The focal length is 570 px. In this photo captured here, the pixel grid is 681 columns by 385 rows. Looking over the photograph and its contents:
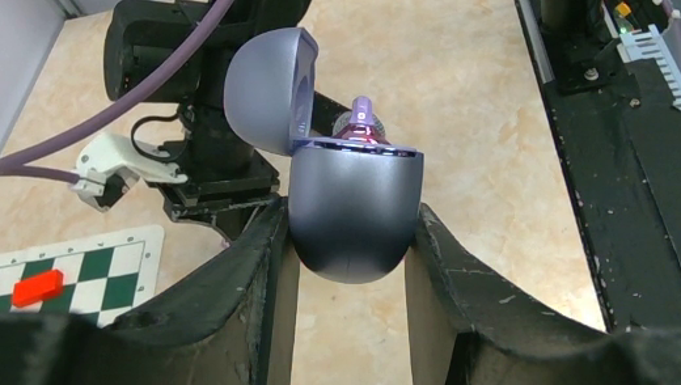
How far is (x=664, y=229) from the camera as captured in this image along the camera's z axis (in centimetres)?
46.9

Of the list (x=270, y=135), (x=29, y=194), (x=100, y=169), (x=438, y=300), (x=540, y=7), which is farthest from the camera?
(x=29, y=194)

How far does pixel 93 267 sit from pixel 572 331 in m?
0.625

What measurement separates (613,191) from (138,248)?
478 millimetres

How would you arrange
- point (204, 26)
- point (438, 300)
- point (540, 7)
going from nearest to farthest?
point (438, 300) → point (204, 26) → point (540, 7)

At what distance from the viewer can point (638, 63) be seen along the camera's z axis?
56.3cm

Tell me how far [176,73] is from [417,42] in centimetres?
36.9

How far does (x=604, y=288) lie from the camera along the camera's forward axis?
1.512 ft

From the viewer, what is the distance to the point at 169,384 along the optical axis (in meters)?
0.050

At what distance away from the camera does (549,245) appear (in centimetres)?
49.4

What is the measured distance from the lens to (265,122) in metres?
0.112

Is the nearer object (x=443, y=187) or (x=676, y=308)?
(x=676, y=308)

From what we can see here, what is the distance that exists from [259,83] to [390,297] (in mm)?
414

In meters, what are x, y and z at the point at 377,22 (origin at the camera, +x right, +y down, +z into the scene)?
(0.048, -0.220, 0.717)

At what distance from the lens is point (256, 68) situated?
0.117m

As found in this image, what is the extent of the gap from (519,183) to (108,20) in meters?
0.712

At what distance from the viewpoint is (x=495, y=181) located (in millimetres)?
542

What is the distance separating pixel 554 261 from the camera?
0.485m

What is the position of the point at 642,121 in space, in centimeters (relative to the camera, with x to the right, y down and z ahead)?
(28.7, -6.8, 52.7)

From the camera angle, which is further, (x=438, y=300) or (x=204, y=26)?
(x=204, y=26)

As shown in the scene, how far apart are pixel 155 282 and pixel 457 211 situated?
1.022ft

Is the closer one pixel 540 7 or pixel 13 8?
pixel 540 7

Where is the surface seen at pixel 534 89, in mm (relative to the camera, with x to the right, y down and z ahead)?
(206, -109, 588)
